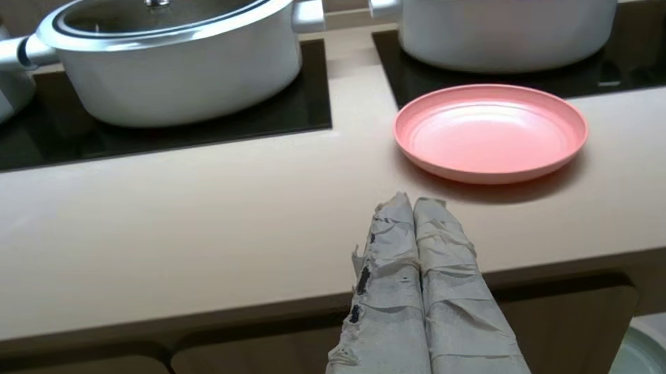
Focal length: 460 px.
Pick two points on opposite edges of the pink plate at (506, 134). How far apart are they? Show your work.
Physical size: about 19.2 cm
Opposite edges: (394, 134), (587, 134)
Size in pixels = 587 - 394 = 193 px
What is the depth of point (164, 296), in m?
0.366
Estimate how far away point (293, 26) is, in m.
0.618
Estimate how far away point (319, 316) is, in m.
0.372
